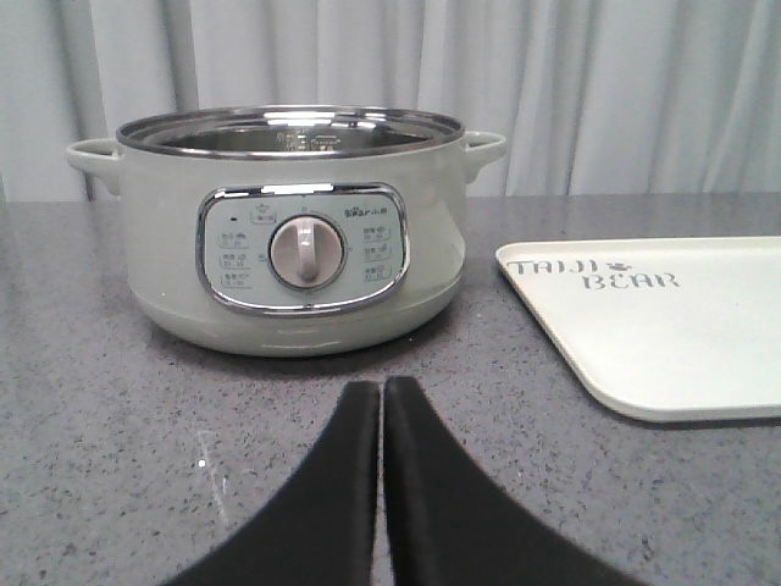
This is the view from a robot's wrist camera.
(1) The cream-white tray: how far in front of the fingers, along the direction the hand points? (Unit: millimetres) A rough figure will do. Number only.
Solution: 276
(2) Say whether the arm needs to shift left or right to align with the pot.
Solution: left
(3) Side of the cream-white tray with respect to the end effector: left or right?
Solution: right
(4) what's the forward distance to the pot from the fingertips along the approach axis
(Unit: millimetres) A rough figure will do. Number only.
Solution: 207
